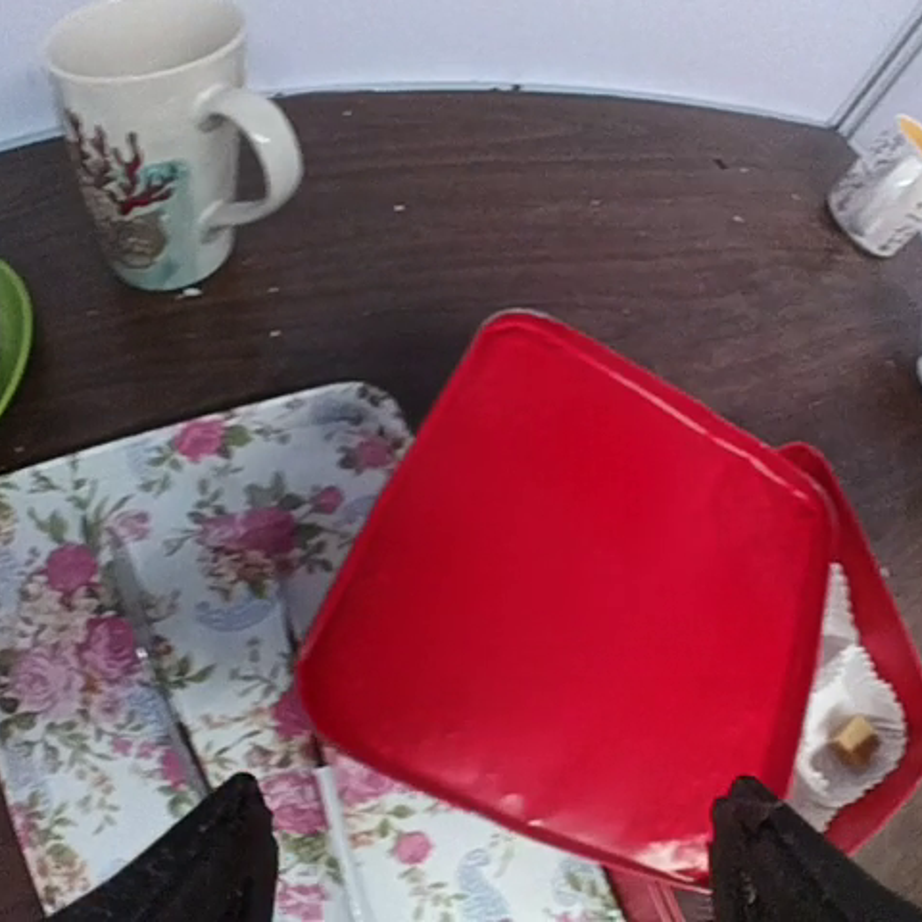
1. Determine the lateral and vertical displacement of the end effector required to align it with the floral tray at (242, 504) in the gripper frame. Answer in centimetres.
The gripper should go 10.9 centimetres left and 3.6 centimetres down.
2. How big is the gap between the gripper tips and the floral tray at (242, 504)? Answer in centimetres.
The floral tray at (242, 504) is 21.1 centimetres away.
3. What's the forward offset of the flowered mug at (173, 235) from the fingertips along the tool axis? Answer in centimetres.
23.0 centimetres ahead.
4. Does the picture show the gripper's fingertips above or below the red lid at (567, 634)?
The gripper's fingertips appear below the red lid at (567, 634) in the picture.
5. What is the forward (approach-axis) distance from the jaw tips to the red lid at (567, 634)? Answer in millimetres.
112 millimetres ahead.
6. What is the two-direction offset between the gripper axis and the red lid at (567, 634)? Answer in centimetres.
The in-plane displacement from the gripper axis to the red lid at (567, 634) amounts to 2.6 centimetres right and 5.3 centimetres down.
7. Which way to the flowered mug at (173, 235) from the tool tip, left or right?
Hmm, left.
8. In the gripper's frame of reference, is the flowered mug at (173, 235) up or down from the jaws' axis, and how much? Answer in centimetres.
Shift 8.0 centimetres up.
